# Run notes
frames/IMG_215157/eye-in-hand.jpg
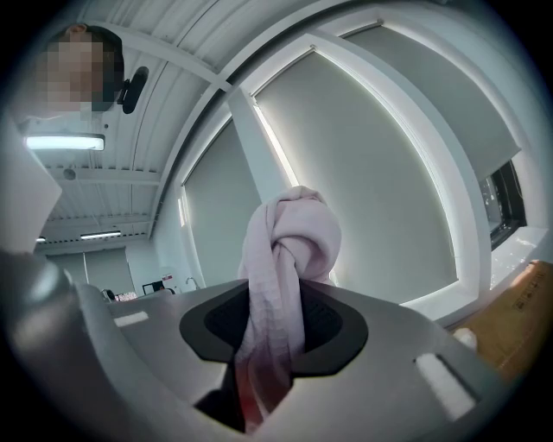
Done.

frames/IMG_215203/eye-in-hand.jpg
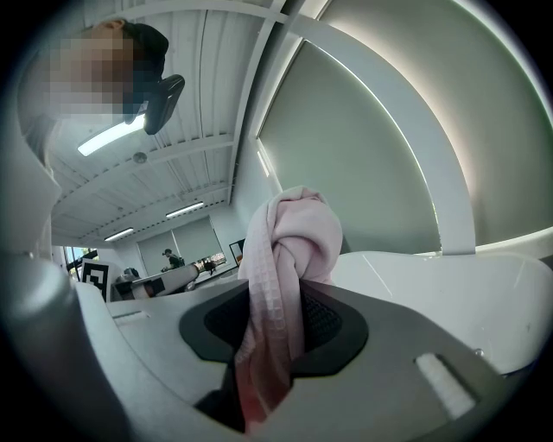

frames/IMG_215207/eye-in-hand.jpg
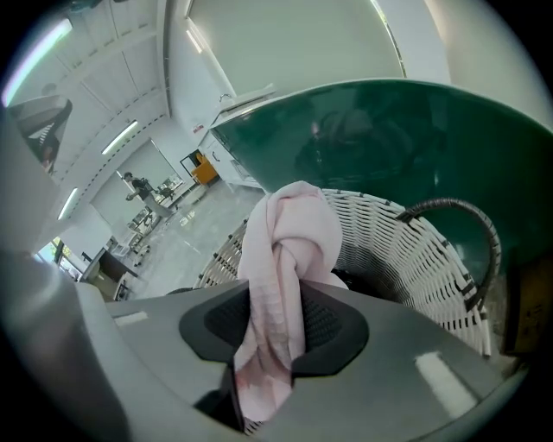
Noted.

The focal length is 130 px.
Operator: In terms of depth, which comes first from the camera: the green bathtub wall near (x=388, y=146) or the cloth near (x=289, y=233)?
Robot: the cloth
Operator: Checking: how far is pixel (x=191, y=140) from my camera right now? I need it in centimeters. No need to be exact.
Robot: 339 centimetres
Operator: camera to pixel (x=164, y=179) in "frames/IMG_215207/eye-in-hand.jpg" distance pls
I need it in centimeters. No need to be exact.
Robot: 361 centimetres
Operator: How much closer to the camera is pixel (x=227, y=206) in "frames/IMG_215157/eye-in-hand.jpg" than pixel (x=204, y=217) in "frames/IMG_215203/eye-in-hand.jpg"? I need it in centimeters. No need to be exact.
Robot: 311 centimetres
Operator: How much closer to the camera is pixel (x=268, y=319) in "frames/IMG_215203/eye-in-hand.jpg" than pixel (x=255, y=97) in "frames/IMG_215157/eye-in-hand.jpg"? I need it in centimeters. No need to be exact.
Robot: 96 centimetres
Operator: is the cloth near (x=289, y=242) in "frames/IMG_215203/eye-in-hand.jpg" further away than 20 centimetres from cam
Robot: no
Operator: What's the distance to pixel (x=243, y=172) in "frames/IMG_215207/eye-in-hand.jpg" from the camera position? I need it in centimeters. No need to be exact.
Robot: 111 centimetres
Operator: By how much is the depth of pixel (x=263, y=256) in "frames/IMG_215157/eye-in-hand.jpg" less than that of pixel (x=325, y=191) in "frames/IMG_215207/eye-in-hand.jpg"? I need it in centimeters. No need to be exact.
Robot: 13 centimetres
